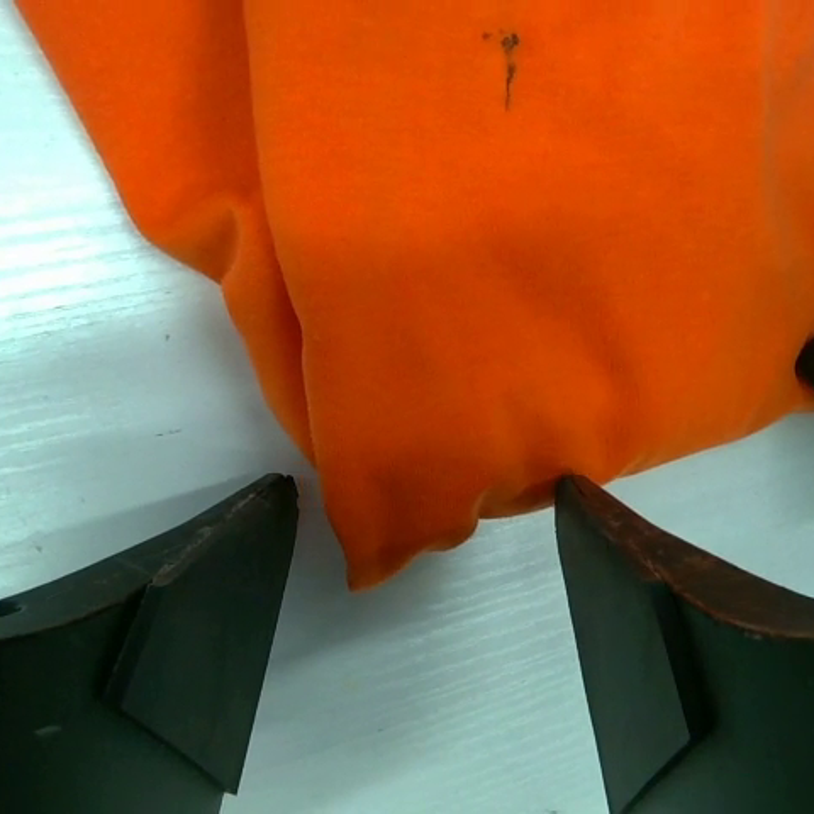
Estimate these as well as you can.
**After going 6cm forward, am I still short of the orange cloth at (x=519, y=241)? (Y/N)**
N

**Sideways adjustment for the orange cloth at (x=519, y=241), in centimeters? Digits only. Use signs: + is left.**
-2

